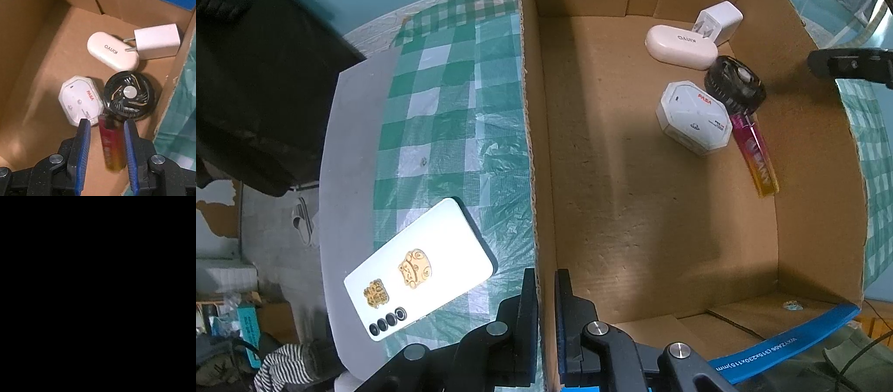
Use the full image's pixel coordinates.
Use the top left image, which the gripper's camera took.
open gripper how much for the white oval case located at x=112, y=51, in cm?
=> around 3.7 centimeters
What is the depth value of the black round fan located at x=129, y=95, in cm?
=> around 21.4 centimeters
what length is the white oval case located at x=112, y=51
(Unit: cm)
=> around 7.5 centimeters
